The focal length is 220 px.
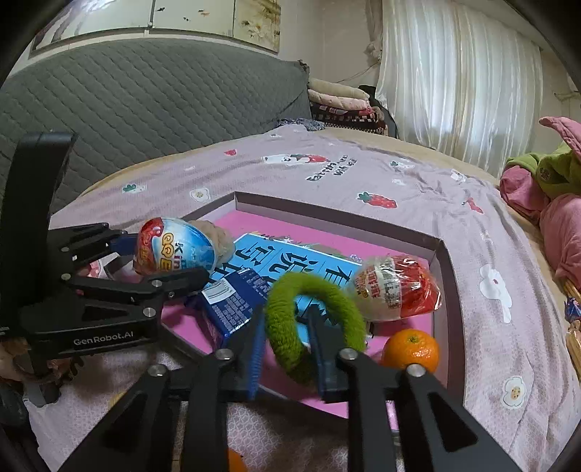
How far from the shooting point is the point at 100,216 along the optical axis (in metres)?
0.31

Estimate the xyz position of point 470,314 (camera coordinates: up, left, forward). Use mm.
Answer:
(-61, -183, 163)

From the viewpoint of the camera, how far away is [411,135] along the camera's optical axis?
77.78 inches

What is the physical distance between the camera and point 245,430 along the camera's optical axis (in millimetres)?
100

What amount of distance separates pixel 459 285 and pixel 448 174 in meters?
0.58

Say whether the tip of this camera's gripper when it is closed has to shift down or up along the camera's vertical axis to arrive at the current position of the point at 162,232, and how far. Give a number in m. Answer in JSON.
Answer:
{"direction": "up", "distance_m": 0.052}

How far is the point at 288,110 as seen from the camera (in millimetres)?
1301

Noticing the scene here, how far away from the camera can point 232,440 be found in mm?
94

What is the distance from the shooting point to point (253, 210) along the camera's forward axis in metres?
0.32

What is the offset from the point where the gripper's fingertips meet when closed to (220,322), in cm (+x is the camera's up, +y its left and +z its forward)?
(-0.7, 4.4, 0.4)

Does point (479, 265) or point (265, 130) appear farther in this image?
point (265, 130)

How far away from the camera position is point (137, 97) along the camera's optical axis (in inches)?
19.52

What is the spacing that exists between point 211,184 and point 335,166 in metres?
0.31

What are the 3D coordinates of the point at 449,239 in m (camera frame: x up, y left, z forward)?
(0.023, -0.251, 0.281)

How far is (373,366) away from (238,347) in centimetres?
5.2

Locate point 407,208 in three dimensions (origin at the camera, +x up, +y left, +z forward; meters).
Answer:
(0.083, -0.218, 0.362)

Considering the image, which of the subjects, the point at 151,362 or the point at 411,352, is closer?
the point at 411,352

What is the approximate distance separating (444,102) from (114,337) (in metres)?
2.89

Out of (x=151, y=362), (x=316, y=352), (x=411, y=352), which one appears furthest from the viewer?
(x=151, y=362)

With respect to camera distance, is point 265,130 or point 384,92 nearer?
point 265,130

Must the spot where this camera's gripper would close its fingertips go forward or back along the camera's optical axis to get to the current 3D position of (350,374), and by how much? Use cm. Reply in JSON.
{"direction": "back", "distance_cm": 6.2}

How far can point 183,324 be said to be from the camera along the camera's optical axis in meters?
0.16

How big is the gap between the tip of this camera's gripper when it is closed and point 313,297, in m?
0.02

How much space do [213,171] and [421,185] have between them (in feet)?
1.66

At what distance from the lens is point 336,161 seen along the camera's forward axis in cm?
56.3

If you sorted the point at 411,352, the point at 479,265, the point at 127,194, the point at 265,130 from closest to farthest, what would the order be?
the point at 411,352 < the point at 479,265 < the point at 127,194 < the point at 265,130

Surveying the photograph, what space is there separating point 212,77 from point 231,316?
1078 mm
